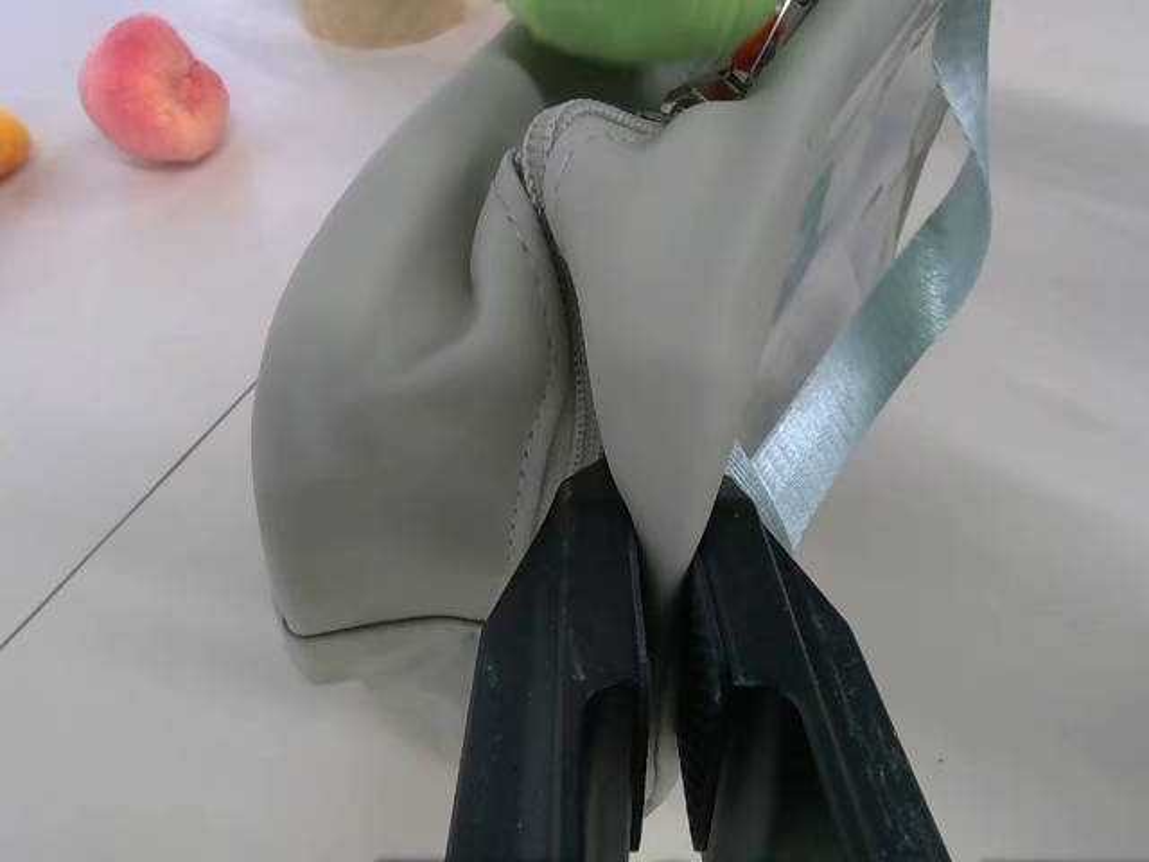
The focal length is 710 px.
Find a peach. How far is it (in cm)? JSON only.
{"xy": [151, 110], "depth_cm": 31.4}
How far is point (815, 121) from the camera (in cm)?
9.4
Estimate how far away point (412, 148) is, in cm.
10.7
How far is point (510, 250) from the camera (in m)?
0.095
